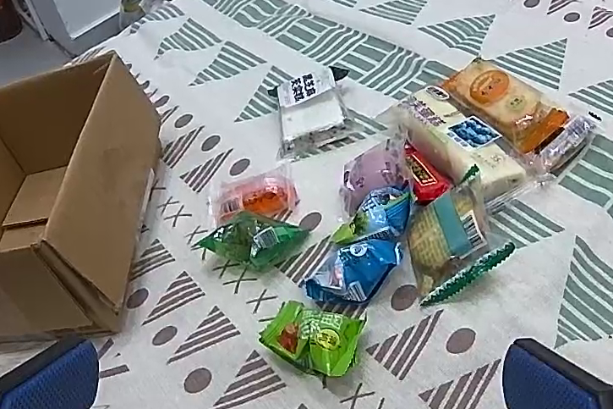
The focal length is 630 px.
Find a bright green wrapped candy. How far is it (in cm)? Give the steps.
Pixel: (312, 338)
Edges: (262, 329), (357, 350)
Apparent size = √((357 - 262)² + (350 - 329)²) = 97 px
True size ≈ 5.4 cm
Depth = focal length · true size / apparent size = 630 · 5.4 / 97 = 35.1 cm
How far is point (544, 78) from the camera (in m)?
0.464
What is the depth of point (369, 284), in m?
0.346
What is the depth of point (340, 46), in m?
0.572
